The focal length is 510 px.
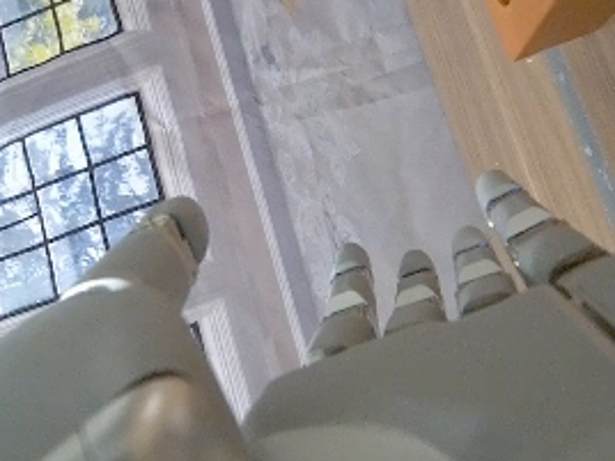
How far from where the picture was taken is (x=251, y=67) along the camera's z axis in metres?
0.528

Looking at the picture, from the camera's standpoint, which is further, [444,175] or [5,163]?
[5,163]

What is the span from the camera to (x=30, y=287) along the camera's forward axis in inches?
21.26

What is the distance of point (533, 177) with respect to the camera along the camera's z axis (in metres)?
0.335

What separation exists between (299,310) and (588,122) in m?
0.322

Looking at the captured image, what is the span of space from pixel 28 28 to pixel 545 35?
22.02 inches

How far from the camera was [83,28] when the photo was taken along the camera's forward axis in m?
0.550

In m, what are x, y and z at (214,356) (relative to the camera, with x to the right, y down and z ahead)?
(-0.089, 0.112, 0.509)

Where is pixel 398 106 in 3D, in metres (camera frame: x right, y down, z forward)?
(0.095, -0.118, 0.515)

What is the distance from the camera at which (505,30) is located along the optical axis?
203 millimetres

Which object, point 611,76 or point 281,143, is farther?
point 281,143

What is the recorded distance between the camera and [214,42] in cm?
53.3

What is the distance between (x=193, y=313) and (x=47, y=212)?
186mm

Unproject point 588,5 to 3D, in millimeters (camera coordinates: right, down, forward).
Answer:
(99, -73, 172)

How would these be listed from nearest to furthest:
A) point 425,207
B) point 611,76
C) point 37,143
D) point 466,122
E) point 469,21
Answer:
point 611,76 → point 469,21 → point 466,122 → point 425,207 → point 37,143

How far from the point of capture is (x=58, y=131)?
546 mm

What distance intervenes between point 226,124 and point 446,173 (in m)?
0.229

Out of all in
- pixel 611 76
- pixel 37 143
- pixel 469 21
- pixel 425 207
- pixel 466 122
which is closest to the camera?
pixel 611 76

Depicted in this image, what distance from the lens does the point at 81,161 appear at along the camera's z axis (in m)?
0.539

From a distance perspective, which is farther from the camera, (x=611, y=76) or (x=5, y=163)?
(x=5, y=163)

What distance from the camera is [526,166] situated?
0.340m

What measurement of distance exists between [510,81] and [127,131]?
0.383 meters

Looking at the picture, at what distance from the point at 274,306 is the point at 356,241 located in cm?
9.9
